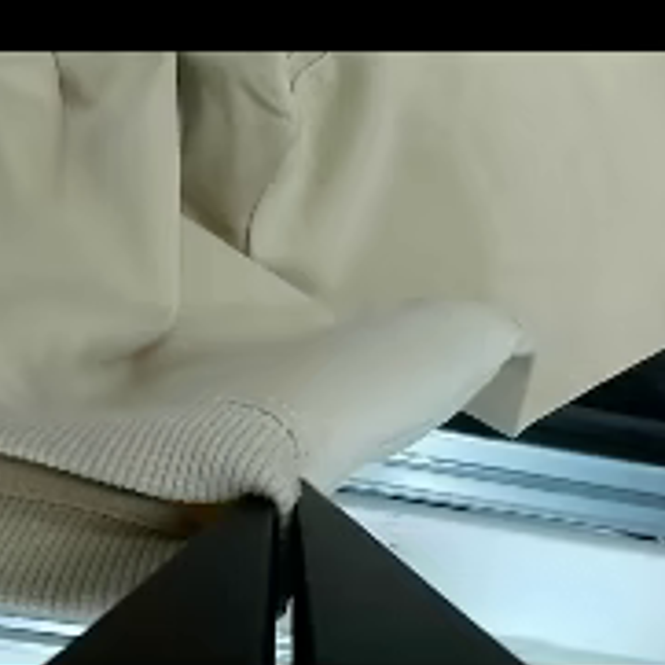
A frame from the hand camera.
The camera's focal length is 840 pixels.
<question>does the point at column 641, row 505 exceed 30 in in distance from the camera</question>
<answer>No</answer>
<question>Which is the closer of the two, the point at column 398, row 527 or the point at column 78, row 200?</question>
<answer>The closer one is the point at column 78, row 200.</answer>
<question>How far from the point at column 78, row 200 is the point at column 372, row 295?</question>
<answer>Approximately 5 in.</answer>
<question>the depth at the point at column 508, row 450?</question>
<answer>Depth: 16 in.</answer>
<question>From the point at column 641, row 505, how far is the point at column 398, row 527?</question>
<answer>About 5 in.</answer>
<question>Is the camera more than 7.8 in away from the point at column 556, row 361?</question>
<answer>Yes</answer>
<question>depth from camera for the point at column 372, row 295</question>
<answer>Maybe 15 in.</answer>
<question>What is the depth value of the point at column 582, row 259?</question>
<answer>It's roughly 16 in from the lens.</answer>
